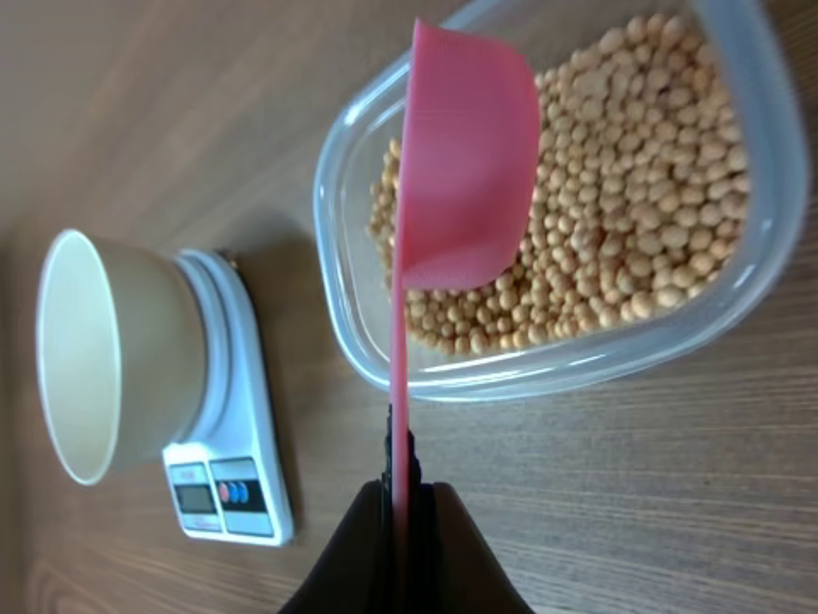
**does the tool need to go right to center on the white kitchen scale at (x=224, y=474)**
no

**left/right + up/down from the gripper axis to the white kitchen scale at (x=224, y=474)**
5.3 in left and 8.0 in down

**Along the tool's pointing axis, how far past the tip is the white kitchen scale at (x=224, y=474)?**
approximately 9.4 in

